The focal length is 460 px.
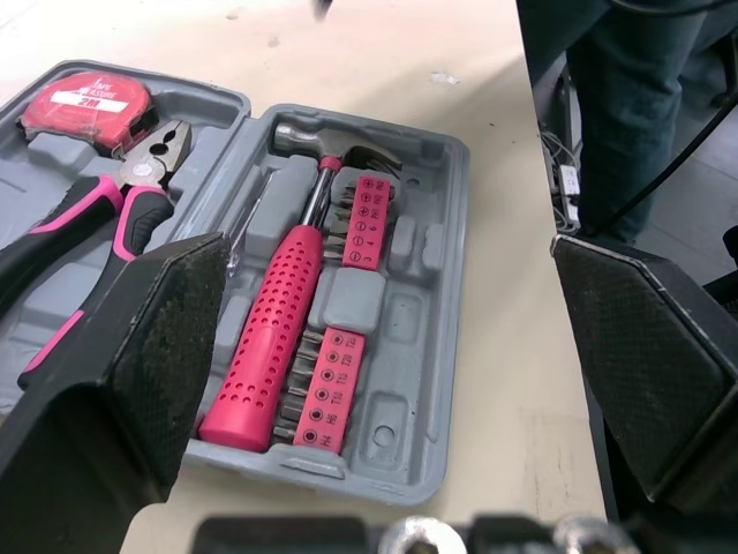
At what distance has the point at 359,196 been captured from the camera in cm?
22.5

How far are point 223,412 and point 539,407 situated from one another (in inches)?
4.78

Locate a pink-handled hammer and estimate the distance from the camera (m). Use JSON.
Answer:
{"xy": [270, 346], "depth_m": 0.170}

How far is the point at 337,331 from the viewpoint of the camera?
0.587ft

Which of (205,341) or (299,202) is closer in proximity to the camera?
(205,341)

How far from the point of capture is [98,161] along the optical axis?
0.762 ft

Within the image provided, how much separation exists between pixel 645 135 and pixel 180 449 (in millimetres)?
896

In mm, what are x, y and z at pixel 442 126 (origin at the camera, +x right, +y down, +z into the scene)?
(51, -105, 316)

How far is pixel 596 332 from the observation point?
82 mm

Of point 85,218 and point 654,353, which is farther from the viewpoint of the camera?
point 85,218

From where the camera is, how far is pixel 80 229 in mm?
197

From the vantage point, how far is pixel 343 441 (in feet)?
0.524

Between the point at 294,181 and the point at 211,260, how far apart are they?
151 millimetres

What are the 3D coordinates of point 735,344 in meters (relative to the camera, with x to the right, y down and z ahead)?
(0.048, 0.009, 0.058)

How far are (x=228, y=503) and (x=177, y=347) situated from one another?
0.102m

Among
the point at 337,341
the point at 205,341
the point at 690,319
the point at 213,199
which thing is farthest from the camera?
the point at 213,199

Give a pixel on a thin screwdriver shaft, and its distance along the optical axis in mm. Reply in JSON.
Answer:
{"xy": [242, 230], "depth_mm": 218}

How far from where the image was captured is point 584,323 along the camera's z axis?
8.7 centimetres

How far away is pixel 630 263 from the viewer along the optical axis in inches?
2.86
